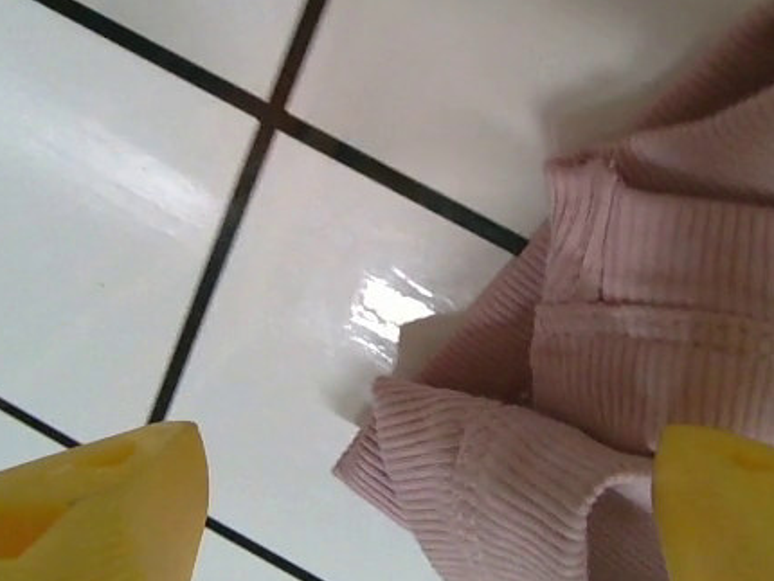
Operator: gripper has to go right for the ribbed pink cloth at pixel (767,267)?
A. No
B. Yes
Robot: B.
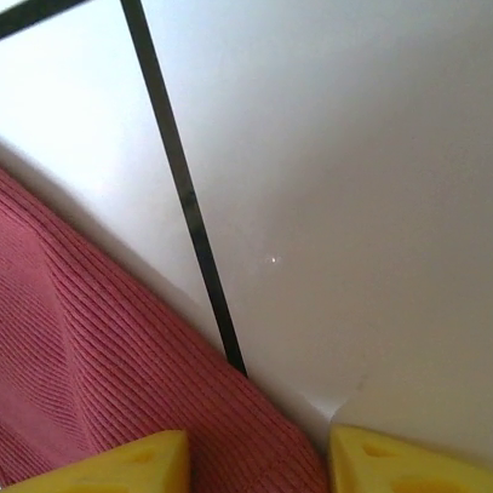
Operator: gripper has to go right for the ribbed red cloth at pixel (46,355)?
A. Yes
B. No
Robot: B.
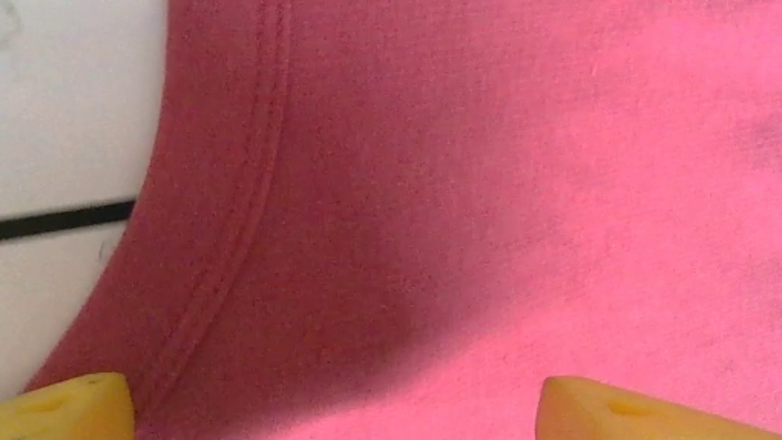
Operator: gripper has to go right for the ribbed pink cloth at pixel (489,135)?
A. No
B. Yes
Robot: B.
